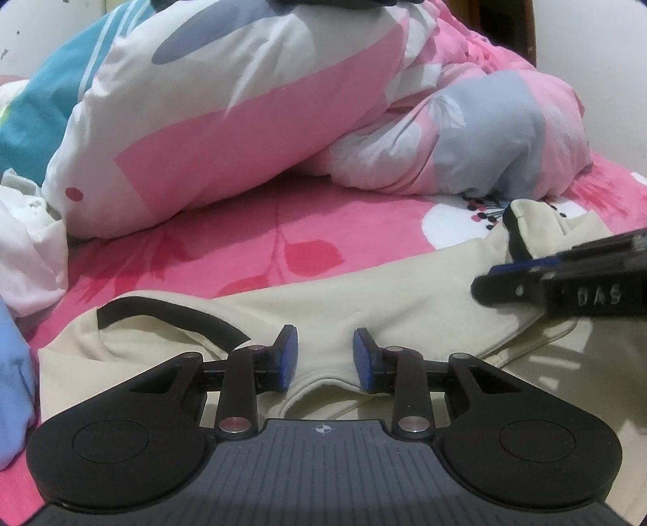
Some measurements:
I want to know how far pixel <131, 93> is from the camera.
157 mm

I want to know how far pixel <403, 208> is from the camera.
285 mm

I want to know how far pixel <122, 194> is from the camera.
223 mm

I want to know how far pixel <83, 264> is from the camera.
265 mm

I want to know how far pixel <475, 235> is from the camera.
244 mm

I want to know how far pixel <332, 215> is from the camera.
288 mm

